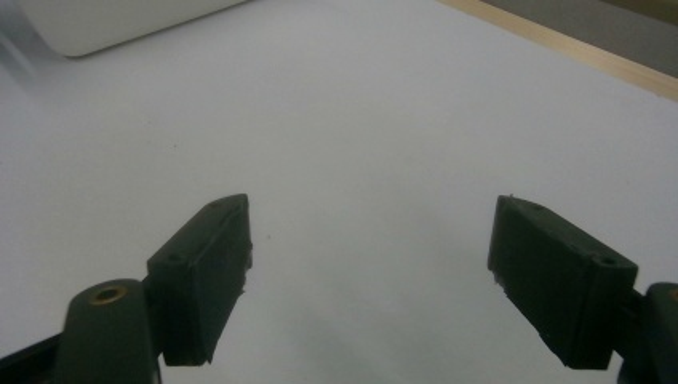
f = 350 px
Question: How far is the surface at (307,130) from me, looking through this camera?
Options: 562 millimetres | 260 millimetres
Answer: 260 millimetres

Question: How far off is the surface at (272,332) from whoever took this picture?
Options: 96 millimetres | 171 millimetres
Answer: 171 millimetres

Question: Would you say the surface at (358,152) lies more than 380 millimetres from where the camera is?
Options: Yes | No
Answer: No

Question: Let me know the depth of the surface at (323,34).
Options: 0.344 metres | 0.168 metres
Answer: 0.344 metres

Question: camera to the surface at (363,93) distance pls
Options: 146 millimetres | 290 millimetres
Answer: 290 millimetres

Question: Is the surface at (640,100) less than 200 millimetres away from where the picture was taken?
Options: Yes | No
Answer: No

